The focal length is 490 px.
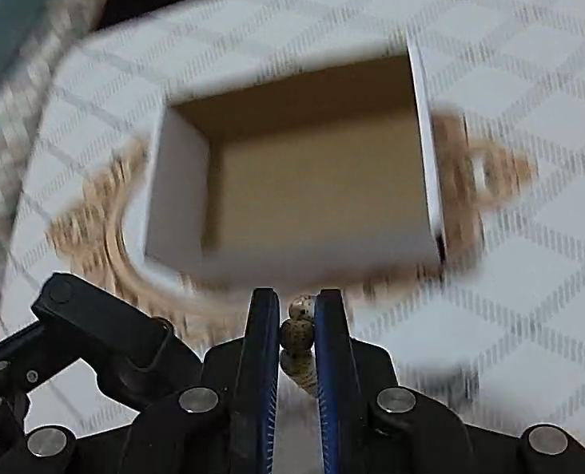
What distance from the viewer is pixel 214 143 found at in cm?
37.0

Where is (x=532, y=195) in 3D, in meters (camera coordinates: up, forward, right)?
(0.023, 0.282, 0.150)

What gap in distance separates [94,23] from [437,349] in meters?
0.604

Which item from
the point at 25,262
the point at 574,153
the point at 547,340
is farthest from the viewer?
the point at 25,262

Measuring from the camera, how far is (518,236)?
27.9cm

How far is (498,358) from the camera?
10.31 inches

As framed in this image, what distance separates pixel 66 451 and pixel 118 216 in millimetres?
347

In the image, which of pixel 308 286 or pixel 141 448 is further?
pixel 308 286

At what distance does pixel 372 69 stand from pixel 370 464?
0.261 meters

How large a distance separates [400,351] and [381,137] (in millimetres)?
143

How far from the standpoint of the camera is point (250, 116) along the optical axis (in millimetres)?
338

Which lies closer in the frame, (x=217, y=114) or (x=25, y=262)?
(x=217, y=114)

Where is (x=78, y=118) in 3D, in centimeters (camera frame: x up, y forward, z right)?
(11.4, 45.2, -21.5)

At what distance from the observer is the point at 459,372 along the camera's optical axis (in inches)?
10.53

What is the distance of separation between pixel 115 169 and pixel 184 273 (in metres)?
0.152

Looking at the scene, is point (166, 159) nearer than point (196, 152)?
Yes

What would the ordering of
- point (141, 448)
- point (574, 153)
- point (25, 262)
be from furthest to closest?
1. point (25, 262)
2. point (574, 153)
3. point (141, 448)

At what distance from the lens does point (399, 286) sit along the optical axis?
0.971 ft

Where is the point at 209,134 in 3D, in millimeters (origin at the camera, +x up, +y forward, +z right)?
(76, 359, -62)

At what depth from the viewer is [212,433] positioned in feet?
0.252

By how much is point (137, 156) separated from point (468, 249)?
278 millimetres

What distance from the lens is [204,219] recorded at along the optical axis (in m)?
0.356

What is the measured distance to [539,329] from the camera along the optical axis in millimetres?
258
